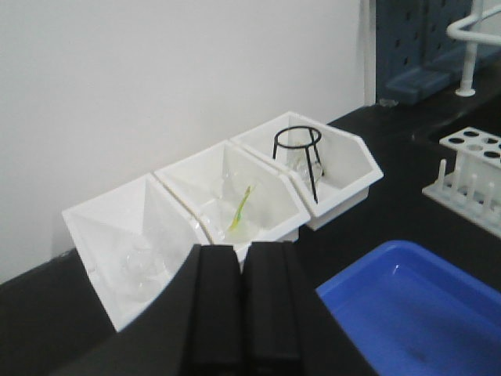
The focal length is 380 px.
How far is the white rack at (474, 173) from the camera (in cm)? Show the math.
Actual size: about 14.1 cm
Endpoints: (461, 214), (489, 133)
Size in pixels = sqrt((489 - 461)^2 + (214 - 133)^2) = 86 px
Distance = focal length * actual size / size in pixels = 380 * 14.1 / 86 = 62.3 cm
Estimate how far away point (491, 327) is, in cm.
46.0
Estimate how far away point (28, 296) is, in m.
0.63
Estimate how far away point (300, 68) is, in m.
0.85
